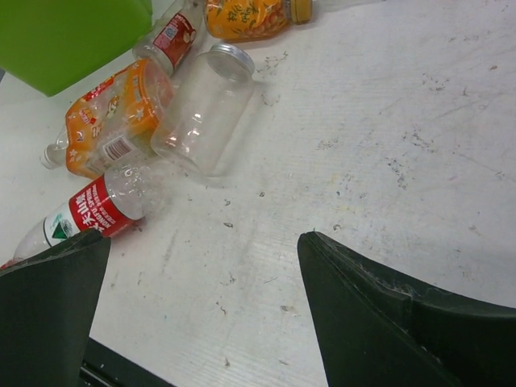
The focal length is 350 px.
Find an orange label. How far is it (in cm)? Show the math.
Position in the image: (240, 19)
Edges: (206, 19), (286, 19)
Span in pixels = 286 - 206 = 80 px
Physical span ~ 9.0 cm
Depth = focal length * physical span / span in pixels = 350 * 9.0 / 80 = 39.4 cm
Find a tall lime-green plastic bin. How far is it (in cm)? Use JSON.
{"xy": [51, 39], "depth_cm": 49.5}
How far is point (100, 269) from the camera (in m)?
0.142
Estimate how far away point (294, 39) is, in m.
0.395
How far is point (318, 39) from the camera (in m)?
0.380
